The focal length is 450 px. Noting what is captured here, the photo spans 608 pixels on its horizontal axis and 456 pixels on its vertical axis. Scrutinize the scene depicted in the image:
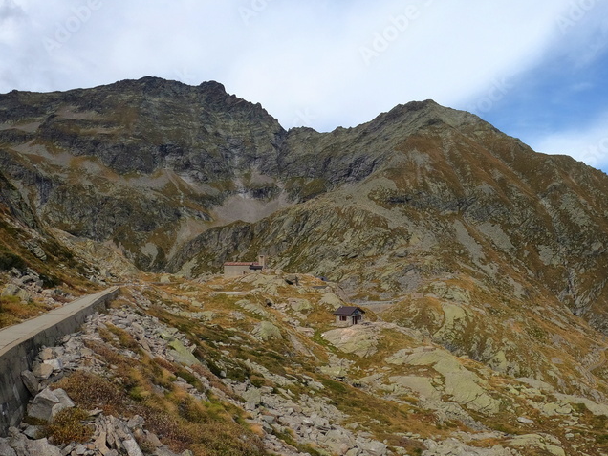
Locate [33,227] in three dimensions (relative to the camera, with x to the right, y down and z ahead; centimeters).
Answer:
(-3921, -37, 7072)

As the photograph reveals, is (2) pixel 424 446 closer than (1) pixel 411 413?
Yes

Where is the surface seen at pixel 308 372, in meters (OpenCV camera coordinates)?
(0.93, 17.63, 56.48)

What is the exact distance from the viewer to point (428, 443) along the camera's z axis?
1541 inches

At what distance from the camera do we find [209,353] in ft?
141

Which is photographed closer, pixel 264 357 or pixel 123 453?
pixel 123 453

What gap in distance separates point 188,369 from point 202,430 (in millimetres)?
13596

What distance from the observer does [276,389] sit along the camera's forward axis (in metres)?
41.0

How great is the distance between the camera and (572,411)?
65.9m

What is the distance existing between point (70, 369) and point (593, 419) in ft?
235

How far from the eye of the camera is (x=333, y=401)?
45.6 metres

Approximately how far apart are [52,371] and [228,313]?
197 feet

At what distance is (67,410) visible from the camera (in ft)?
50.1

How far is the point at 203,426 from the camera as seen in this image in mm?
20519

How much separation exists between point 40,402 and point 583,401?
77.6 meters

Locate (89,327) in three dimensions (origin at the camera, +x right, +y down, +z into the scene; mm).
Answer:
(-12476, 5804, 28457)

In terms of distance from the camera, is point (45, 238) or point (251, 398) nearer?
point (251, 398)

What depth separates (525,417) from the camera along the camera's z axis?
205 ft

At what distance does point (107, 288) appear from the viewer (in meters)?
55.1

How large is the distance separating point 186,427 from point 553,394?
73.3 meters

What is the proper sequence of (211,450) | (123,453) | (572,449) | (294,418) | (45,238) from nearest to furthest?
(123,453) < (211,450) < (294,418) < (572,449) < (45,238)

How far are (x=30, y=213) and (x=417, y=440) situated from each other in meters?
67.3

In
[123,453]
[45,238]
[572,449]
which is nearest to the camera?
[123,453]
